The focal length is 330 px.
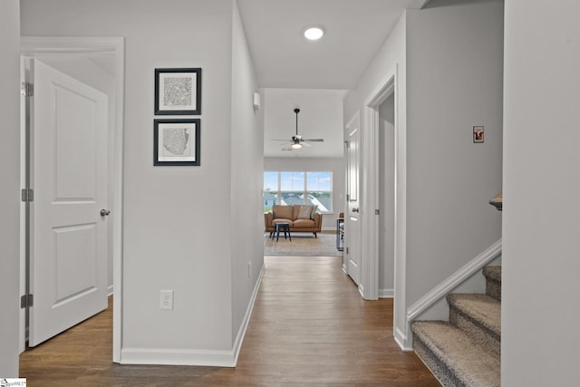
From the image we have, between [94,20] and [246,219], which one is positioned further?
[246,219]

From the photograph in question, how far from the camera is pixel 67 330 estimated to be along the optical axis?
2.53 m

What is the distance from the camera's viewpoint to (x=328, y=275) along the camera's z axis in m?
4.45

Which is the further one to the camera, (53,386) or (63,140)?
(63,140)

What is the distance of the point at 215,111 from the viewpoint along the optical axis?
81.3 inches

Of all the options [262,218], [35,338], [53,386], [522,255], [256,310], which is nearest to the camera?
[522,255]

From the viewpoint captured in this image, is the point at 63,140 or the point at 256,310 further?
the point at 256,310

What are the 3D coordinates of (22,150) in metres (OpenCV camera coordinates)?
(-1.83, -0.29, 2.26)

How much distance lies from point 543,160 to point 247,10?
2097mm

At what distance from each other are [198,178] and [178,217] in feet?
0.90

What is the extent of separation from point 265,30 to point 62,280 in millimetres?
2475

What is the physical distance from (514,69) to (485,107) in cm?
130

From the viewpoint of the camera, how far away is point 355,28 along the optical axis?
104 inches

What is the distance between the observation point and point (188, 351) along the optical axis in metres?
2.04

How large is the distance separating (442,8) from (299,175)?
8.86 metres

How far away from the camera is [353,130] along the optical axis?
4074mm

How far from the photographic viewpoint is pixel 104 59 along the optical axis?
3.05m

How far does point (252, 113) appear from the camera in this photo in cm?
330

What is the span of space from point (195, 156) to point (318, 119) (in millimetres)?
5183

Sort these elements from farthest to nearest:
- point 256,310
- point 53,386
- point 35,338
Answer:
point 256,310 > point 35,338 > point 53,386

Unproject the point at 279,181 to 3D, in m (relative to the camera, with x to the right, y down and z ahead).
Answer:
(-0.35, -0.39, 11.02)

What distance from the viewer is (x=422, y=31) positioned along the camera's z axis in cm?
229

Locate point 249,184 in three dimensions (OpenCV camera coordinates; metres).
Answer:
(-0.37, -0.08, 3.04)
